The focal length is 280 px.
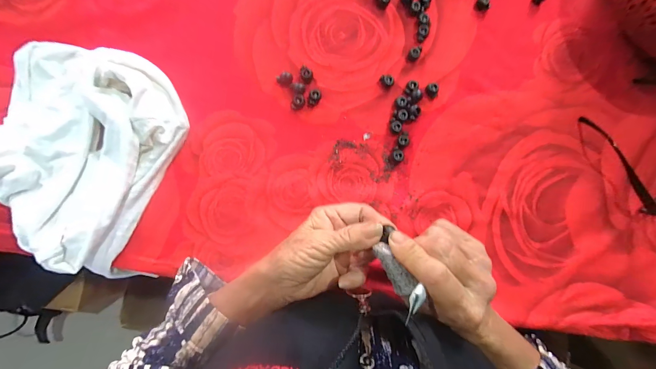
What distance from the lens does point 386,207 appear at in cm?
33.2

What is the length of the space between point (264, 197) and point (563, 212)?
0.367 m

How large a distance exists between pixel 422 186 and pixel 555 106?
0.208 m

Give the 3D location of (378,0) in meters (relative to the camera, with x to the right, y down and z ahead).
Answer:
(0.064, -0.236, 0.359)

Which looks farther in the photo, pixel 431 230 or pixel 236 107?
pixel 236 107

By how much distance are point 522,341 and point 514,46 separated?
0.348m

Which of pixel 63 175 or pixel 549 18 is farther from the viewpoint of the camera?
pixel 549 18

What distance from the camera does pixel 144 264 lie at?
31.4cm

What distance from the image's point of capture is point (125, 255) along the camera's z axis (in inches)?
12.26

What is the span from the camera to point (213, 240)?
1.056 feet

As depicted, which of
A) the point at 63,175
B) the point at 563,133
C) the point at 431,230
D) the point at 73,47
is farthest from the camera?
the point at 563,133

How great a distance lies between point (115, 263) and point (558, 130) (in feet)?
1.822

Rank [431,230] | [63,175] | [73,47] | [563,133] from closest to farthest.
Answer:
[431,230] < [63,175] < [73,47] < [563,133]

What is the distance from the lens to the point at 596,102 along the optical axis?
0.365 m

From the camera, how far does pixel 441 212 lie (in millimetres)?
335

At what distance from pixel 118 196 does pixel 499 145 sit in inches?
17.28

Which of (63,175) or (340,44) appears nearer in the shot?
(63,175)

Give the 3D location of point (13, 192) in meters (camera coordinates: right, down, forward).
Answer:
(-0.315, 0.008, 0.280)

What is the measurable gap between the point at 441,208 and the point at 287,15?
12.03 inches

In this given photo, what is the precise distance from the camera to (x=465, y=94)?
35.3cm

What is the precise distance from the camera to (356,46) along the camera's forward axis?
14.04 inches

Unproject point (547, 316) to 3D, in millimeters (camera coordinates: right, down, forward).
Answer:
(264, 159, 336)

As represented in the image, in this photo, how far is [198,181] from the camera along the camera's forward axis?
1.059 feet
